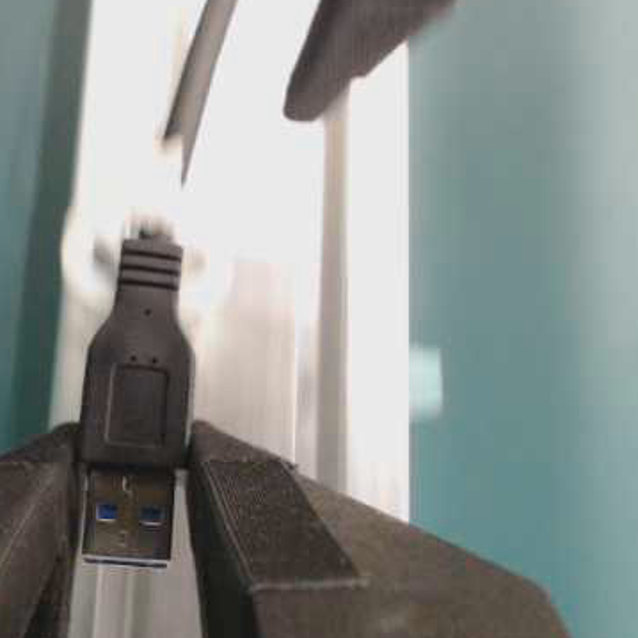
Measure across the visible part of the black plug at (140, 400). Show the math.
True size: about 1.5 cm
Opposite edges: (84, 396), (190, 404)
Apparent size = sqrt((190 - 84)^2 + (404 - 396)^2) = 106 px
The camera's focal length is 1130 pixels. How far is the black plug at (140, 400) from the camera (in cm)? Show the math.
Depth = focal length * true size / apparent size = 1130 * 1.5 / 106 = 16.0 cm
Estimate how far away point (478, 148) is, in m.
0.23
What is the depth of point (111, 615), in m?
0.18
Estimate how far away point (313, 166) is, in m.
0.21
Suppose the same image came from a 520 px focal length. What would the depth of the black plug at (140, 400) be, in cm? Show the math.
Depth = focal length * true size / apparent size = 520 * 1.5 / 106 = 7.4 cm
